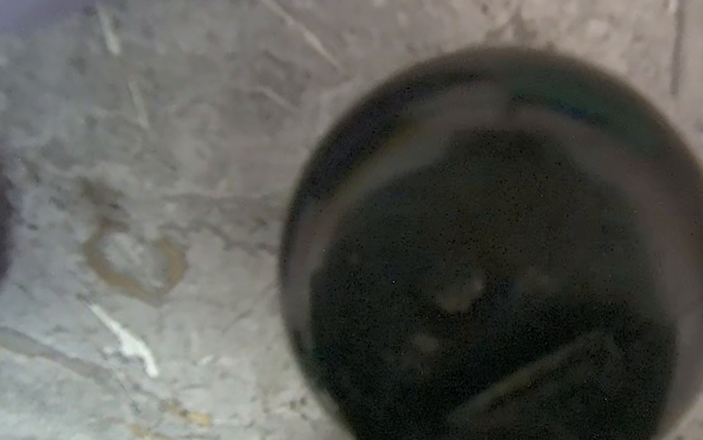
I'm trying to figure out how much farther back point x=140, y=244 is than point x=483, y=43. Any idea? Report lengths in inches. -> 0.8 inches
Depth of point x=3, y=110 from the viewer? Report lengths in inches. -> 3.2 inches
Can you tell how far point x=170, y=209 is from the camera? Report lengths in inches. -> 3.1 inches
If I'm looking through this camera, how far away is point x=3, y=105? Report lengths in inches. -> 3.2 inches
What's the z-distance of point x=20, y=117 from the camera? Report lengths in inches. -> 3.2 inches
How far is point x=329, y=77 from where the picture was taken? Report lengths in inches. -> 2.7 inches
